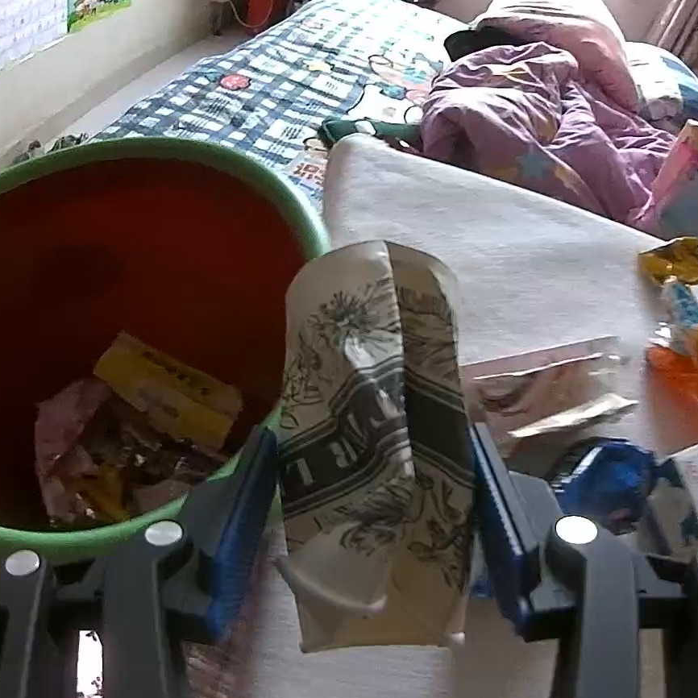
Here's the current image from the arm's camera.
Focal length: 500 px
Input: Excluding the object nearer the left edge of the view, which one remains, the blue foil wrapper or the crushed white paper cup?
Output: the blue foil wrapper
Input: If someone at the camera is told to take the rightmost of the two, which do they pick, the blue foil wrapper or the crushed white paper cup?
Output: the blue foil wrapper
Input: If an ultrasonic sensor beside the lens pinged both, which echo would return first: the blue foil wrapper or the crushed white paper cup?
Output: the crushed white paper cup
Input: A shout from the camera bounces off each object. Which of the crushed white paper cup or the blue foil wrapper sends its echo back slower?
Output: the blue foil wrapper
